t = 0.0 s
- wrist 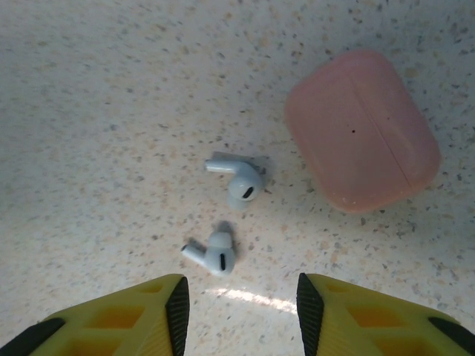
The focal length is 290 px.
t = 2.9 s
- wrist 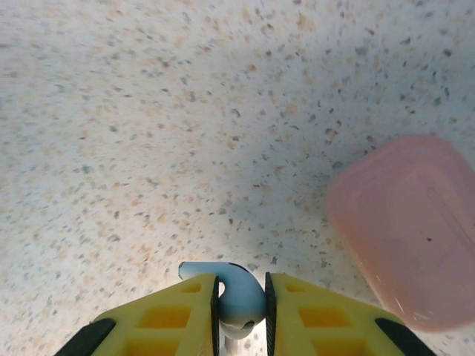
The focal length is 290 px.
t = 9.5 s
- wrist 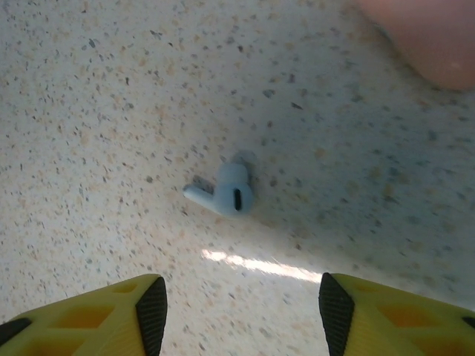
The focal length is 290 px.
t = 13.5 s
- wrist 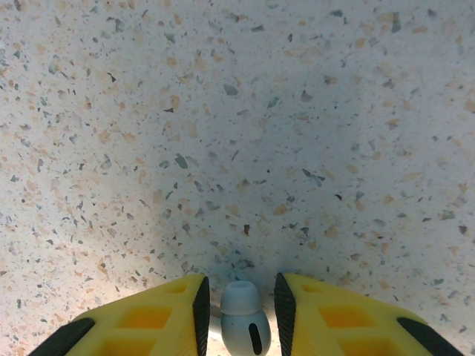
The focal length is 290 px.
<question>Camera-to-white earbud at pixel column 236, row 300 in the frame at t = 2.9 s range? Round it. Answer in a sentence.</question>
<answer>As far as I can tell, the white earbud at pixel column 236, row 300 in the frame at t = 2.9 s is 8 centimeters from the camera.</answer>
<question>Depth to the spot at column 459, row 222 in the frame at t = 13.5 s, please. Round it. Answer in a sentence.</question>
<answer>As far as I can tell, the spot at column 459, row 222 in the frame at t = 13.5 s is 8 centimeters from the camera.</answer>
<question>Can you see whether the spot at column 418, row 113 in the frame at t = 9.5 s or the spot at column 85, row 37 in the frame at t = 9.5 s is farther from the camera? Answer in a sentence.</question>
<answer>When the spot at column 418, row 113 in the frame at t = 9.5 s and the spot at column 85, row 37 in the frame at t = 9.5 s are compared by camera distance, the farther is the spot at column 85, row 37 in the frame at t = 9.5 s.</answer>
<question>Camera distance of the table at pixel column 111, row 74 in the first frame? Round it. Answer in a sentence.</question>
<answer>The table at pixel column 111, row 74 in the first frame sits 18 centimeters from the camera.</answer>
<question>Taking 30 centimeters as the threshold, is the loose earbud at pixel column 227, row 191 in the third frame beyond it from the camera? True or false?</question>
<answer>false</answer>
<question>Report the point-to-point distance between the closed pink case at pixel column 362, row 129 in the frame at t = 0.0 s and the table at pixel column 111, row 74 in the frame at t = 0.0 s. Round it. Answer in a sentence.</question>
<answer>Taking depth into account, the closed pink case at pixel column 362, row 129 in the frame at t = 0.0 s and the table at pixel column 111, row 74 in the frame at t = 0.0 s are 15 centimeters apart.</answer>
